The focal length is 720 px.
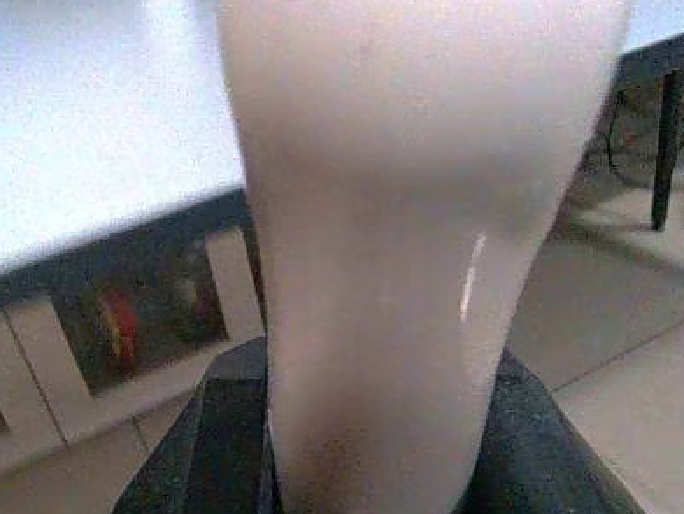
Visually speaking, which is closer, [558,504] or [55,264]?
[558,504]

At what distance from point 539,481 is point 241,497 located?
1.02 inches

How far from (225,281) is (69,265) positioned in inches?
33.68

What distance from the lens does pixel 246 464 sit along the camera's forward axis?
0.063m

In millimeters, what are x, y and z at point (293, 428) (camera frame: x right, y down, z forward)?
(-4, 15, 63)

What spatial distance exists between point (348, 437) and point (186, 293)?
1.012 m

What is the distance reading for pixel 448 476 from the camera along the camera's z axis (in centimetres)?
6.4

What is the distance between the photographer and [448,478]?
0.212ft

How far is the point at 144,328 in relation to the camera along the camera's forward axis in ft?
3.394

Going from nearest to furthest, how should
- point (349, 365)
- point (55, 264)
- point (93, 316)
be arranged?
1. point (349, 365)
2. point (55, 264)
3. point (93, 316)

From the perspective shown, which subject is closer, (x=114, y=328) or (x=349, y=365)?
(x=349, y=365)

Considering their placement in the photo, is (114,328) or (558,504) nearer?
(558,504)

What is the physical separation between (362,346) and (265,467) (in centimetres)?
1.7

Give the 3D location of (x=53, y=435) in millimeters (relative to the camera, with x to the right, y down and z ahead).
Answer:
(-423, 262, 1010)

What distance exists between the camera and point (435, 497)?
0.214 ft

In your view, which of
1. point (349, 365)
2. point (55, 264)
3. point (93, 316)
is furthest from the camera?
point (93, 316)

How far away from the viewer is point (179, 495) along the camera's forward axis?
60 millimetres

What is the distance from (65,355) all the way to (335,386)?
3.271ft

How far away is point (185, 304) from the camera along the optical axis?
1051 mm

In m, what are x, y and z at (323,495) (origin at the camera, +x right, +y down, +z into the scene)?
(-0.002, 0.022, 0.065)

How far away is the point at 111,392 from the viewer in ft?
3.384

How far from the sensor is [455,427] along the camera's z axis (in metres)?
0.062
